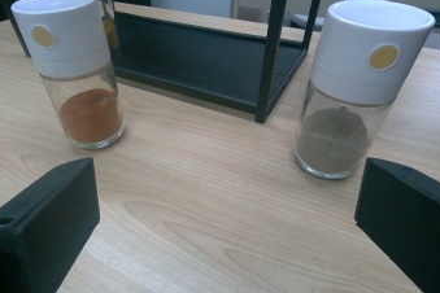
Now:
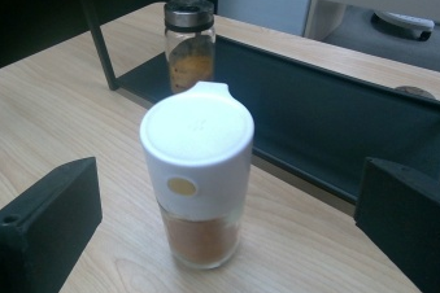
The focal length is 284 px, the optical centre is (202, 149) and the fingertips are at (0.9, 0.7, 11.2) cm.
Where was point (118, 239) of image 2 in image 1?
[25, 144]
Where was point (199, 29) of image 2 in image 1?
out of view
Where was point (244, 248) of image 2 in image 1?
[130, 136]
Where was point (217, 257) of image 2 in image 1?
[103, 133]
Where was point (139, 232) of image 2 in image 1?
[44, 138]
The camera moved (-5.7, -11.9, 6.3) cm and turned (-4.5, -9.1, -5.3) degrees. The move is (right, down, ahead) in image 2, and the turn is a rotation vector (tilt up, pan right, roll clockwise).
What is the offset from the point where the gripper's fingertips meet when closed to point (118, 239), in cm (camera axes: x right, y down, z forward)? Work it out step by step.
Same point in image 1: (25, 144)
Lens distortion: small
Without the rotation = (25, 144) rotated by (4.5, 9.1, 5.3) degrees = (84, 110)
Parallax in y = 110 - 239 = -129 px
Pixels from centre = 110 - 149 = -39 px
Depth = (focal length * move down - pixels from centre * move ahead) / parallax = (284 * (-11.9) - (-39) * 6.3) / (-129) = (-3379.6 - (-245.7)) / (-129) = -3133.9 / (-129) = 24.3 cm
Right of the camera = (x - centre x) * depth / focal length = (118 - 202) * 24.3 / 284 = -7.2 cm
Down from the camera = (y - centre y) * depth / focal length = (239 - 149) * 24.3 / 284 = 7.7 cm
Offset = (right, down, depth) - fingertips = (-7.2, 7.7, 24.3) - (0.9, 0.7, 11.2) = (-8.1, 7.0, 13.1) cm
Between the fingers? no
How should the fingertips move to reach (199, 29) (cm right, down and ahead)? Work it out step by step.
Same point in image 1: out of view, so can't triangulate
Estimated depth ~ 29.8 cm
Right of the camera = (x - centre x) * depth / focal length = (199 - 202) * 29.8 / 284 = -0.3 cm
Down from the camera = (y - centre y) * depth / focal length = (29 - 149) * 29.8 / 284 = -12.6 cm
Offset = (right, down, depth) - fingertips = (-0.3, -12.6, 29.8) - (0.9, 0.7, 11.2) = (-1.2, -13.3, 18.6) cm
Between the fingers? no
